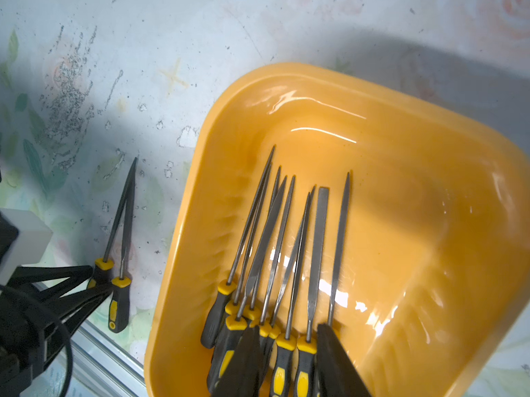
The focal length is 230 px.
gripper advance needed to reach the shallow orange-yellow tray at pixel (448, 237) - 6.3 cm
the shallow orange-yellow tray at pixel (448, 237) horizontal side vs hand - Right
